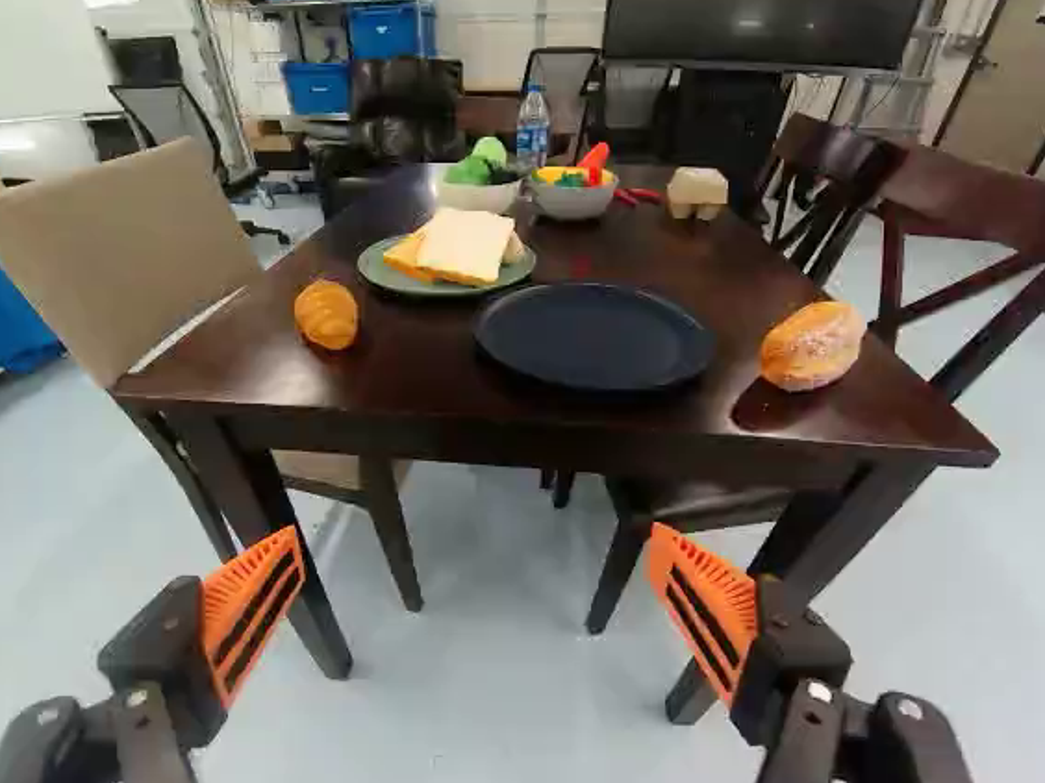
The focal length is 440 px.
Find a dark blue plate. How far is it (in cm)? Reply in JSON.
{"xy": [599, 343], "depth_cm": 48.4}
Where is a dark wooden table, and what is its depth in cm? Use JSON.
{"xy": [421, 358], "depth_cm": 46.3}
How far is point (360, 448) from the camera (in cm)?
43.0
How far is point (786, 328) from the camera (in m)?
0.407
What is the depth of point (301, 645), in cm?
96.7
